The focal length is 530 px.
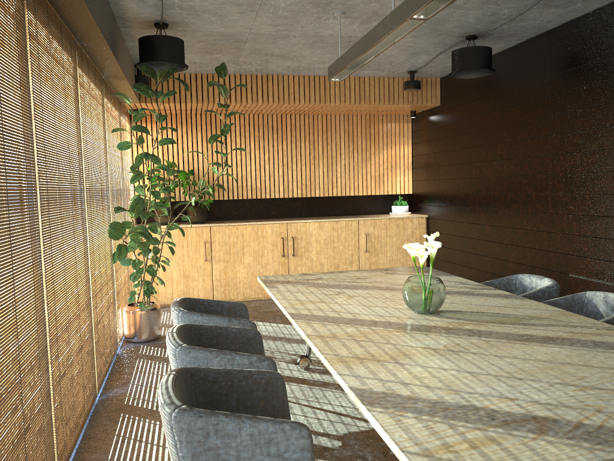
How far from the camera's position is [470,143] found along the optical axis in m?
7.70

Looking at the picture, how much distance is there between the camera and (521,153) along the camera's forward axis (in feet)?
21.5

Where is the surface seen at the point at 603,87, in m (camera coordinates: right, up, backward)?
(2.92, 1.40, -5.23)

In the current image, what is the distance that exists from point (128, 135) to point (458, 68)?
4937 millimetres

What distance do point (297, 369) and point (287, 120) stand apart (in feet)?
16.6

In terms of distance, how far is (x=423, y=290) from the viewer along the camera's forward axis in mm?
3507

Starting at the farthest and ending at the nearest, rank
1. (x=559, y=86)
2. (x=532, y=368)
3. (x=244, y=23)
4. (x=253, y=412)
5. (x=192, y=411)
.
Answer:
1. (x=559, y=86)
2. (x=244, y=23)
3. (x=253, y=412)
4. (x=532, y=368)
5. (x=192, y=411)

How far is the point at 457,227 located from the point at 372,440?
5036mm

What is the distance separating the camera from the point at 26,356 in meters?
2.73

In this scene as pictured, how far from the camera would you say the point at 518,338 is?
299cm

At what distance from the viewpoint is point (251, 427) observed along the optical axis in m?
2.17

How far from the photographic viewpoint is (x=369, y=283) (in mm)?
4787

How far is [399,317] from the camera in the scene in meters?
3.54

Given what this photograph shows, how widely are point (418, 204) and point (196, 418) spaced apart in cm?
795

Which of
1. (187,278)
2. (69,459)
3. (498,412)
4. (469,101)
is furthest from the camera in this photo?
(187,278)

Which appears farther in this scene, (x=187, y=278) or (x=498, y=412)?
(x=187, y=278)

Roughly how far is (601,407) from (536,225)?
4.63m

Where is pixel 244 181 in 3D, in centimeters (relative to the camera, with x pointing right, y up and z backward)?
(-106, 84, -909)

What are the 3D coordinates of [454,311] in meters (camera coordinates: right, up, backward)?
(1.01, -0.56, -3.65)

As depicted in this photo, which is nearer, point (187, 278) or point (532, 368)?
point (532, 368)

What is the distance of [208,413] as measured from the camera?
2166 mm

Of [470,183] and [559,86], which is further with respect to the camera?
[470,183]

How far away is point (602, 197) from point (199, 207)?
566 centimetres
